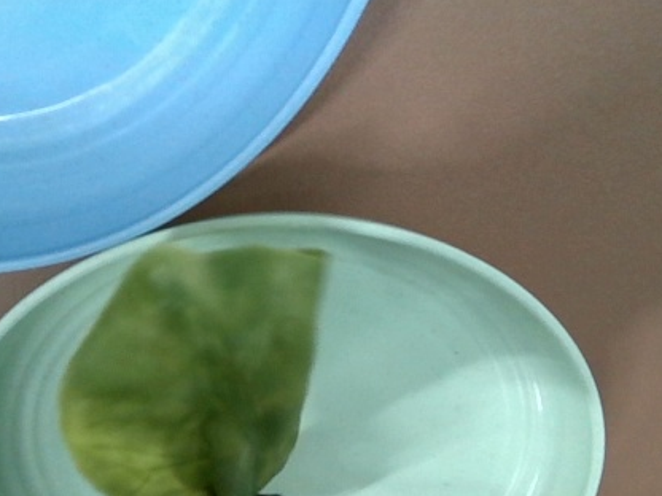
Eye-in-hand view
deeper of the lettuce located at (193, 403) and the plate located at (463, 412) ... plate
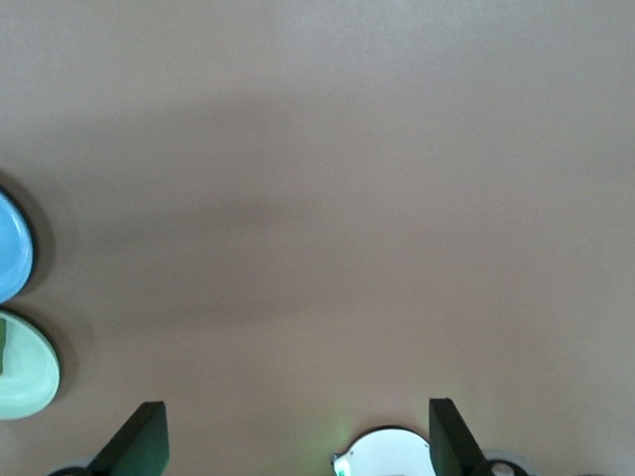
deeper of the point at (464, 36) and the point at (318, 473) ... point at (318, 473)
